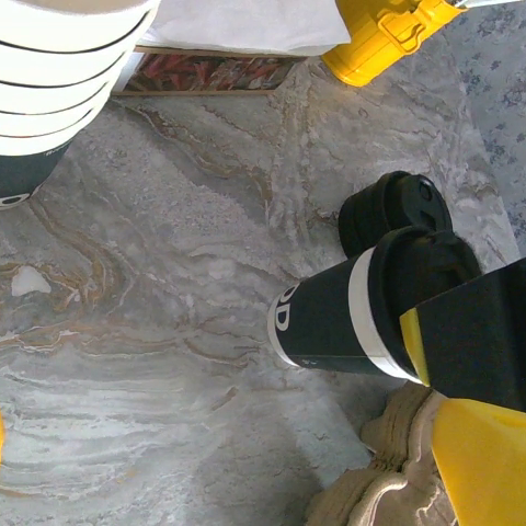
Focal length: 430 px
**Question:** Fingertips: closer than 9.6 centimetres to the black lid at column 418, row 263? Yes or no?
**Answer:** no

**Question:** Horizontal alignment with the black cup at column 334, row 322 requires moving which way, left or right?
**Answer:** right

**Question:** How far away along the pointing direction is the black cup at column 334, row 322 from the gripper fingertips in cm? A rough figure will do. Write numbers in words.
**Answer:** fifteen centimetres

